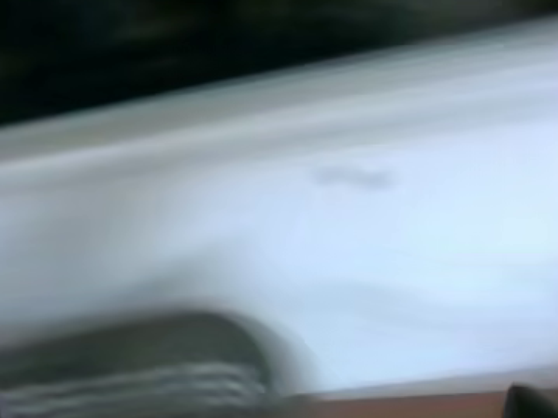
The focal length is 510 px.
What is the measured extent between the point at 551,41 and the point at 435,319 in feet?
0.911

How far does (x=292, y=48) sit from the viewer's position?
0.348 m

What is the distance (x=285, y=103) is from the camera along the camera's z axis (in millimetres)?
345

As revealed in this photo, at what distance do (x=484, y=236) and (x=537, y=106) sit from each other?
0.123m

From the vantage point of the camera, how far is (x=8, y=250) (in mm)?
393

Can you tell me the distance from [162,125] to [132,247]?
110 mm

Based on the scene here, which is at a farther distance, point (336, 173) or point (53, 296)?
point (53, 296)

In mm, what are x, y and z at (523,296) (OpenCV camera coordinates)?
(231, 83, 489)

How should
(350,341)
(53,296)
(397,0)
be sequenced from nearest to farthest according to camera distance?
(397,0) → (53,296) → (350,341)

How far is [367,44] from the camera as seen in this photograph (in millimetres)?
345

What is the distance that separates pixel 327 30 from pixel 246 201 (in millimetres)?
132

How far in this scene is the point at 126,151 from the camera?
13.87 inches

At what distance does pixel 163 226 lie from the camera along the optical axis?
1.273 feet

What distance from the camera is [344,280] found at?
1.479 ft

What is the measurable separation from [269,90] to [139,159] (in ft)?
0.336

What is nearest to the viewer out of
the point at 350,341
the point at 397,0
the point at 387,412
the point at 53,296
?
the point at 397,0

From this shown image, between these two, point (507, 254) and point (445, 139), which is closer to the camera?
point (445, 139)

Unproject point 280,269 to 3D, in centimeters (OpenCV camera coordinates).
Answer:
(0.1, 5.2, 43.4)

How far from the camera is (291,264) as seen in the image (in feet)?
1.410

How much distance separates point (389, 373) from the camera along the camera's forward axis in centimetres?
57.5

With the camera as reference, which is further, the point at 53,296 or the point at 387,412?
the point at 387,412

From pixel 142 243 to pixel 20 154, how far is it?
11.1 cm

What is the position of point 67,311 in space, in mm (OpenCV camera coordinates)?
(-194, 94, 448)
